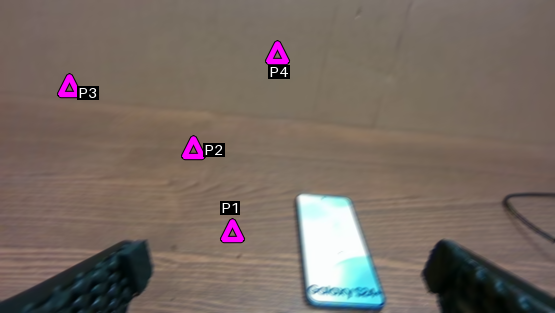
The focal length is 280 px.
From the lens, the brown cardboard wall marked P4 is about 562 mm away.
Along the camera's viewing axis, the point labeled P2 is 470 mm out.
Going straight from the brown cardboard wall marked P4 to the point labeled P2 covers 255 mm.
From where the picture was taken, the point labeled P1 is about 324 mm away.
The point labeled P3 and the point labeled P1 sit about 499 mm from each other.
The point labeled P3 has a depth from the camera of 565 mm.
